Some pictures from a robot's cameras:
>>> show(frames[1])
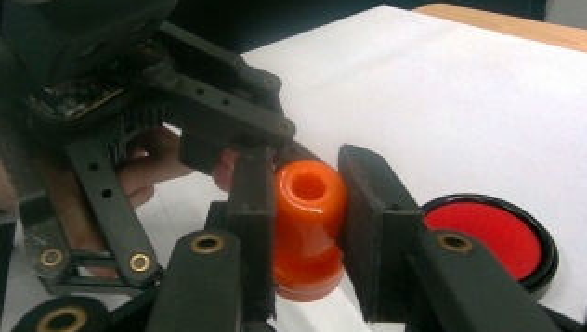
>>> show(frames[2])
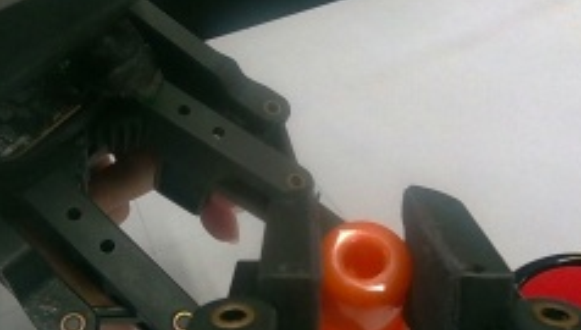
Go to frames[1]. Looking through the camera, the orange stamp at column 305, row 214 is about 0.081 m away.
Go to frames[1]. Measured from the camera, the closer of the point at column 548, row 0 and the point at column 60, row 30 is the point at column 60, row 30.
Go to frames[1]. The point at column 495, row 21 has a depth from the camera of 0.521 m.
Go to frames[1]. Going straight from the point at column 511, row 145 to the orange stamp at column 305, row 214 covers 0.254 m.
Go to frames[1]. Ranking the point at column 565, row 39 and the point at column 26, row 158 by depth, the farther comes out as the point at column 565, row 39.
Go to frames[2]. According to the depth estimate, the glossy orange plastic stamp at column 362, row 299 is 0.089 m from the camera.
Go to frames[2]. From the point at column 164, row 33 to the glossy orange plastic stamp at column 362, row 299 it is 0.087 m.
